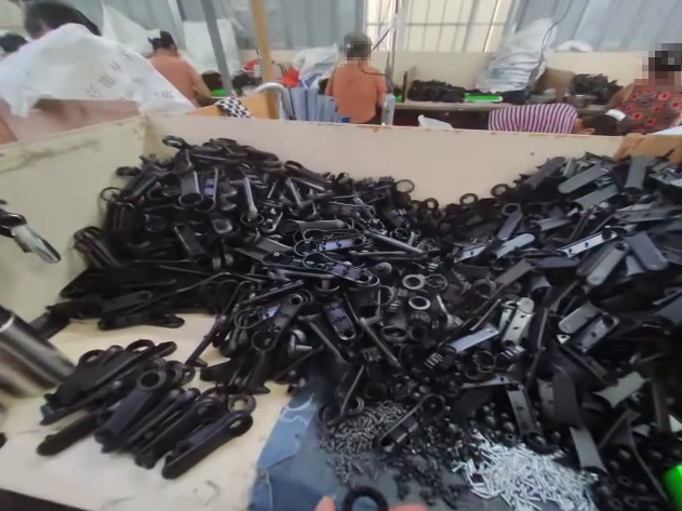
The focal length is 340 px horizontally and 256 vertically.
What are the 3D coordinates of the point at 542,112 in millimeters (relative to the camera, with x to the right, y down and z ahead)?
(1208, -1123, 2095)

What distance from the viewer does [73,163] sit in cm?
49.1

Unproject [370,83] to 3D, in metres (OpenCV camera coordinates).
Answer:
(0.185, -1.385, 2.169)

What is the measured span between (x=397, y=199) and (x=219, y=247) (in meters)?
0.304

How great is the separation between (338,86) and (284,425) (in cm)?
245.3

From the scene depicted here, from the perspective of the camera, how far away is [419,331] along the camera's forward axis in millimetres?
429

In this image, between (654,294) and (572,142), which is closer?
(654,294)

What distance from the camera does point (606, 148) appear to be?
49.8cm

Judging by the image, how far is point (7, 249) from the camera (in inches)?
17.08

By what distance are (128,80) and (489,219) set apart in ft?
2.467

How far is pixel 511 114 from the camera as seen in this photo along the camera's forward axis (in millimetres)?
2196

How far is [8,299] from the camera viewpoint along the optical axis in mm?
435

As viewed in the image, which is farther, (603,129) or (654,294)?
(603,129)

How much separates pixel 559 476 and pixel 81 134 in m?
0.788

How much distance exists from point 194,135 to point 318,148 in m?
0.209

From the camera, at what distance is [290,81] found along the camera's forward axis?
2702 mm

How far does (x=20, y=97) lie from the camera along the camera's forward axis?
22.84 inches

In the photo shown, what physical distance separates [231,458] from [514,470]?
281mm

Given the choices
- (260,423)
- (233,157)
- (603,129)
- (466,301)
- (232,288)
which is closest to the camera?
(260,423)

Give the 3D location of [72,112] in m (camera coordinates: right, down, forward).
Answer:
(-0.488, -0.342, 0.645)

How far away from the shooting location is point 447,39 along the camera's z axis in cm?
262.0

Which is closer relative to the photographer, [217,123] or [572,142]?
[572,142]

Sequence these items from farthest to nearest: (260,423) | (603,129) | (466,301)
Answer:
(603,129)
(466,301)
(260,423)
